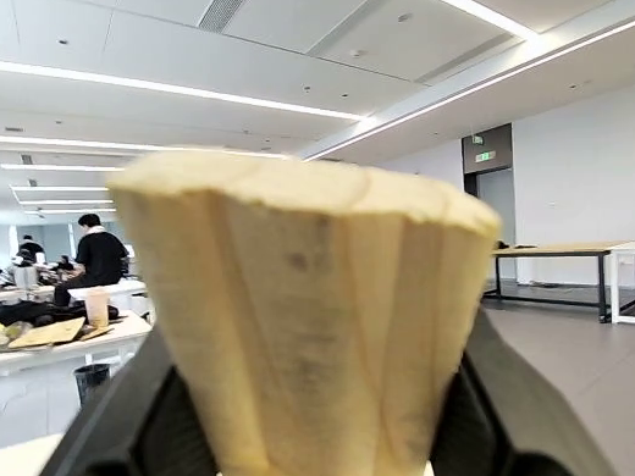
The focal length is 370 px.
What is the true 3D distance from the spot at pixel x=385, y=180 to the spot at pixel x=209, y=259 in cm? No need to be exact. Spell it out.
three centimetres
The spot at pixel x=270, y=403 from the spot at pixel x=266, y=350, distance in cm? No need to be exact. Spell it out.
one centimetre
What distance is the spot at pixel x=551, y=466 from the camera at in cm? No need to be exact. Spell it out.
five centimetres
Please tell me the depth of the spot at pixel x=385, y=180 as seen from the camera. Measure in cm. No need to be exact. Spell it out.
six centimetres
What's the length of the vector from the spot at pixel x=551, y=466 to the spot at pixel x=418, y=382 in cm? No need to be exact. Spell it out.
two centimetres
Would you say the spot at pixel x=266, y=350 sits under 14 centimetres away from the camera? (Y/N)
Y
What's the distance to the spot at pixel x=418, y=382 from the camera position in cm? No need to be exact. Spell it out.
six centimetres
